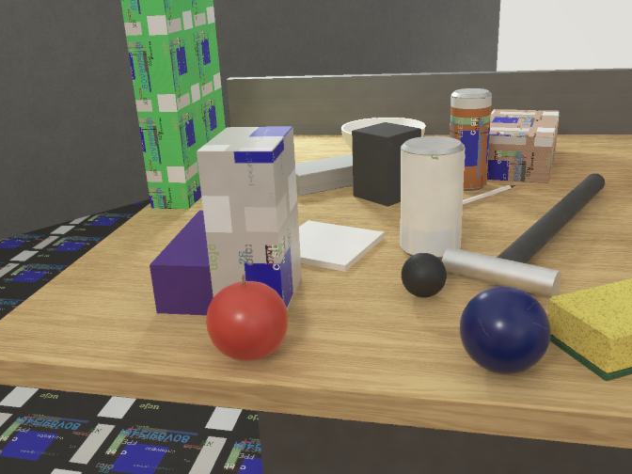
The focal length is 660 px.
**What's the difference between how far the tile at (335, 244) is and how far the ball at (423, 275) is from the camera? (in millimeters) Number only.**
135

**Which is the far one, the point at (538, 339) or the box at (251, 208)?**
box at (251, 208)

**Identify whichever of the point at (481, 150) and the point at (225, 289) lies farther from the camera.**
point at (481, 150)

